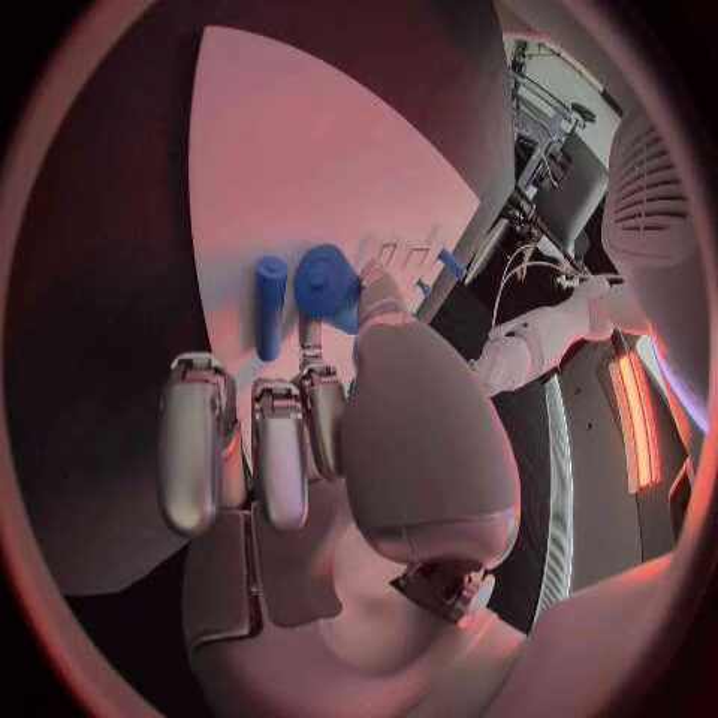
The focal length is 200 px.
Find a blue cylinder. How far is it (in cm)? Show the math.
Pixel: (269, 305)
Edges: (270, 256), (270, 359)
Apparent size = 359 - 256 = 103 px
True size ≈ 4.7 cm
Distance from the camera = focal length × true size / apparent size = 200 × 4.7 / 103 = 9.1 cm
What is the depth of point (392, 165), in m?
0.10
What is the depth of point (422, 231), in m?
0.19
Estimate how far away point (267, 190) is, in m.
0.07
